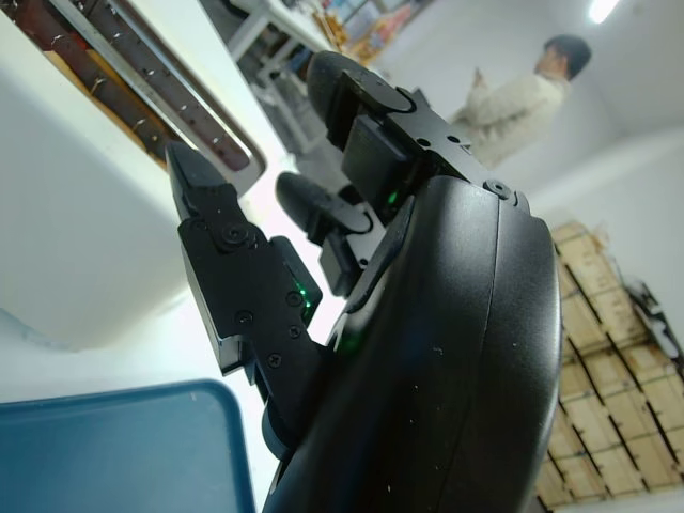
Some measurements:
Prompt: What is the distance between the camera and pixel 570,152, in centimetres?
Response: approx. 363.3 cm

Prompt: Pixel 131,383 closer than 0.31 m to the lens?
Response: yes

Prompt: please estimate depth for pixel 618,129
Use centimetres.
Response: approx. 345.6 cm

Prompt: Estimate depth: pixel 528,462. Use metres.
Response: approx. 0.050 m

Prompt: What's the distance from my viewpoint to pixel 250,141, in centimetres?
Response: approx. 22.0 cm

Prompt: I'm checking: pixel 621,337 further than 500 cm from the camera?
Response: no

